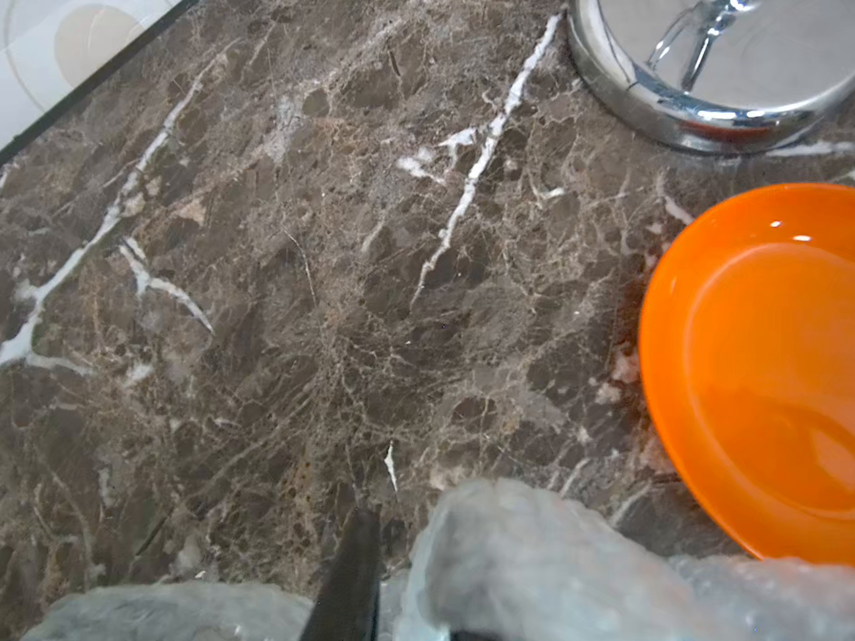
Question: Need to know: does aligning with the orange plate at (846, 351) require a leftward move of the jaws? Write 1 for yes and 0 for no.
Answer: 0

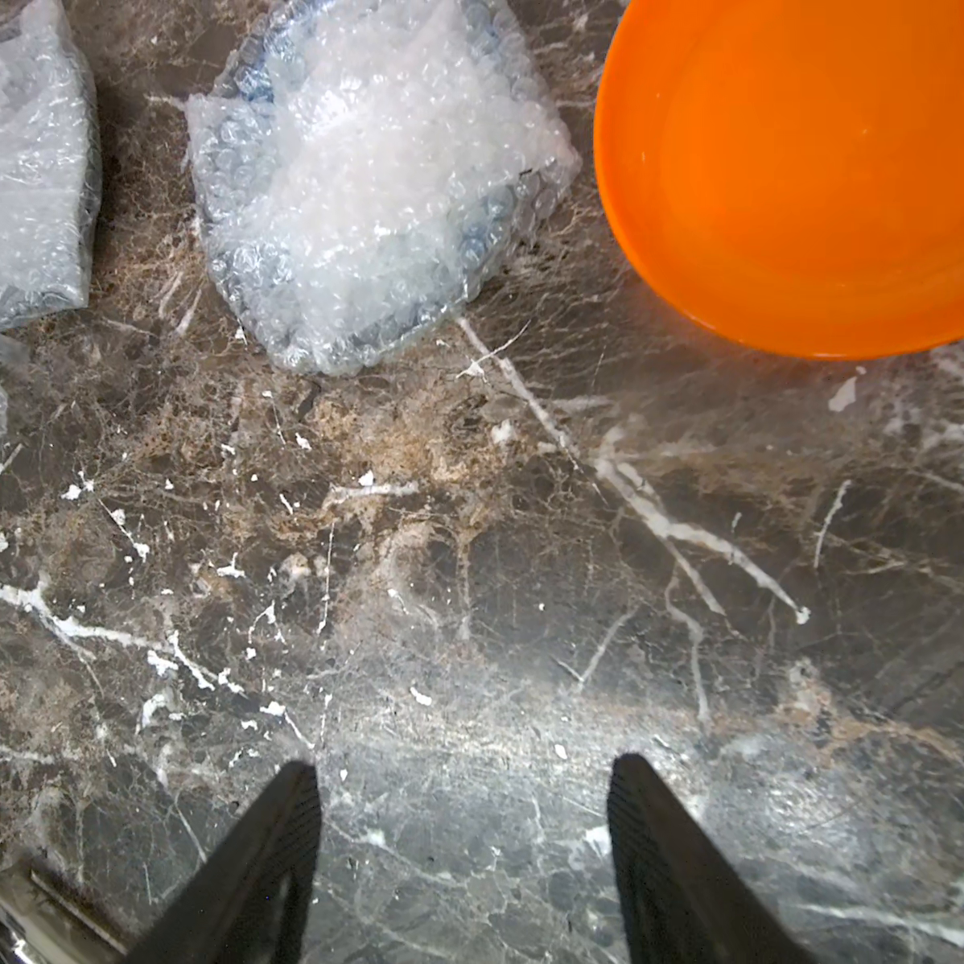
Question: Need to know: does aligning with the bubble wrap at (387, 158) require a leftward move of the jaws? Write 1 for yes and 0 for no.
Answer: 1

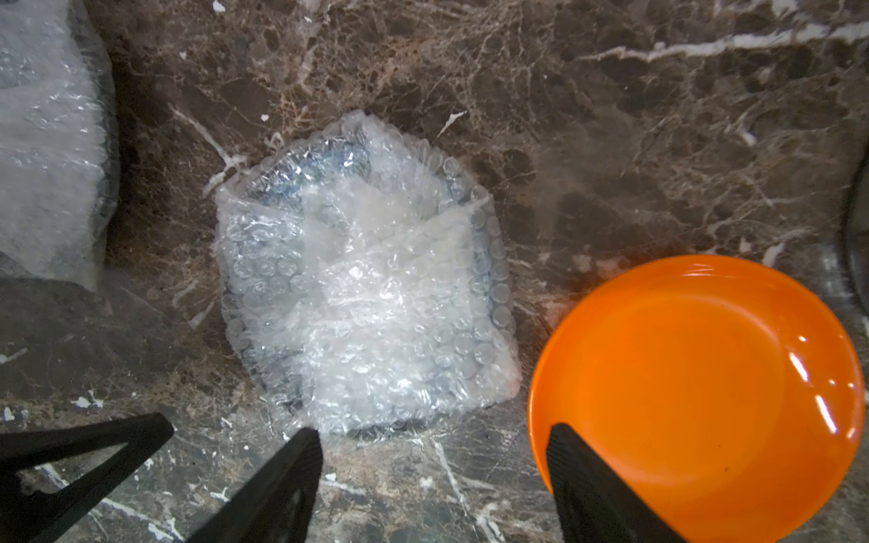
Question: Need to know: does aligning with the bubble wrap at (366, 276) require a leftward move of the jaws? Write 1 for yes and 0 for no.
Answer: 1

